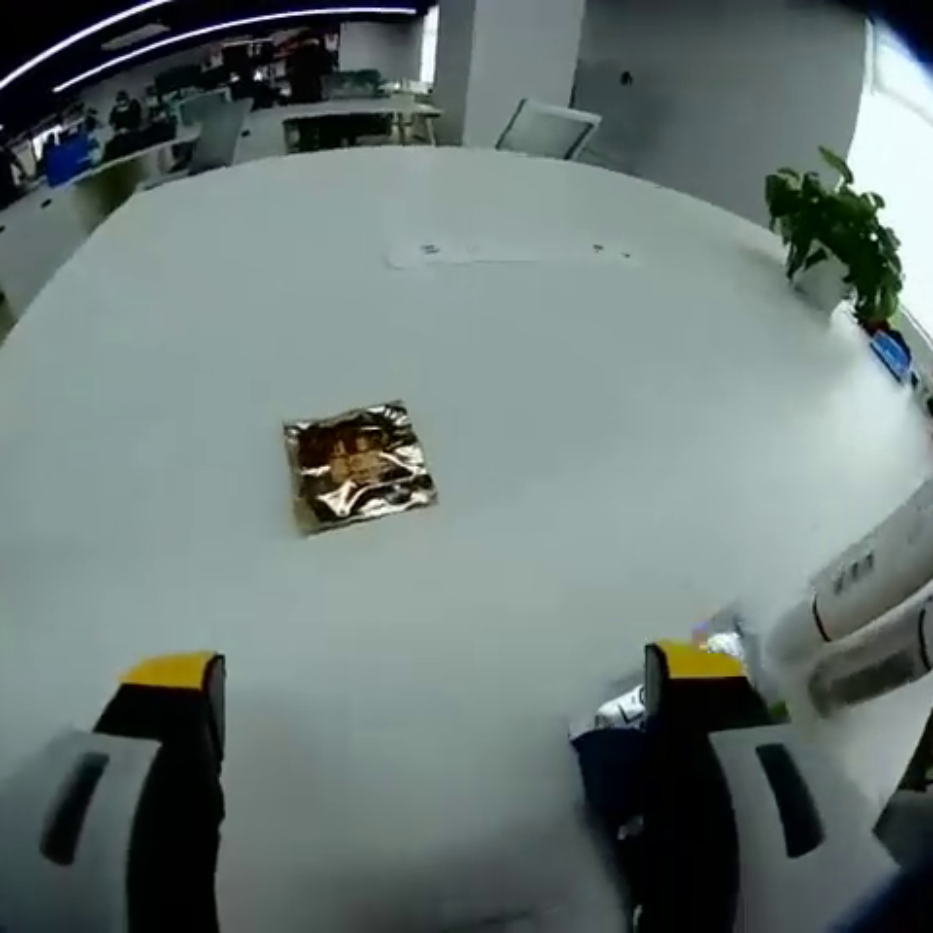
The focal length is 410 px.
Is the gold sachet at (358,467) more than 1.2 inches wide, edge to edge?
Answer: Yes
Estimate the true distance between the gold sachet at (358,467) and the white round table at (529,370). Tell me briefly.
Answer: 4.9 inches or so.
